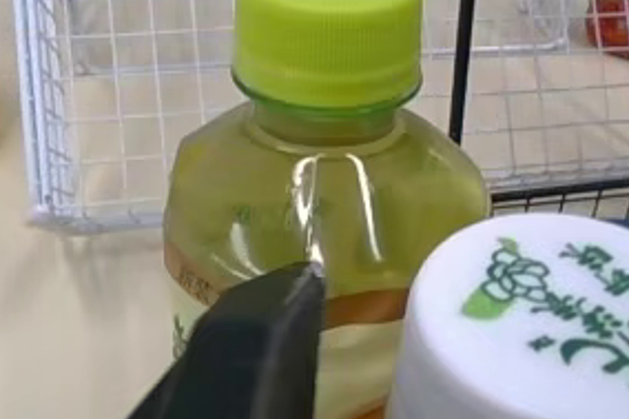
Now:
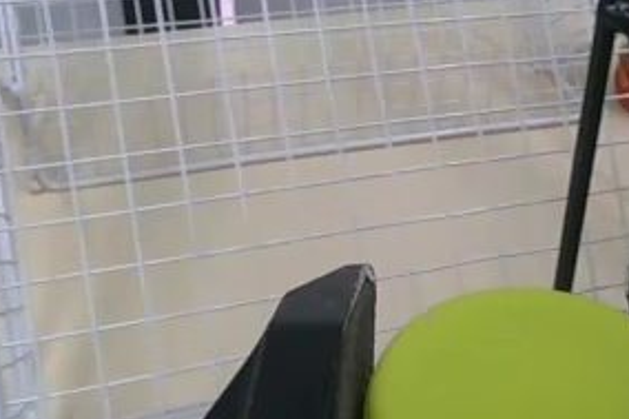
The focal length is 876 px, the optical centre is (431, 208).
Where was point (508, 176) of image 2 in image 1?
[479, 83]
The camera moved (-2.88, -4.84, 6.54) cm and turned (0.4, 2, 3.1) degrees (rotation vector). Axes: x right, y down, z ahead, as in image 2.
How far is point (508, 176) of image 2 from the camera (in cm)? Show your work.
In image 1: (479, 83)
Lens distortion: small
Corrected for the turn = (479, 83) rotated by (-0.4, -2, -3.1) degrees = (442, 88)
Shift in y = 88 - 176 = -88 px
Pixels from centre = 88 - 208 = -120 px
Depth = (focal length * move down - pixels from centre * move ahead) / shift = (876 * (-4.84) - (-120) * 6.54) / (-88) = (-4239.84 - (-784.8)) / (-88) = -3455.04 / (-88) = 39.3 cm
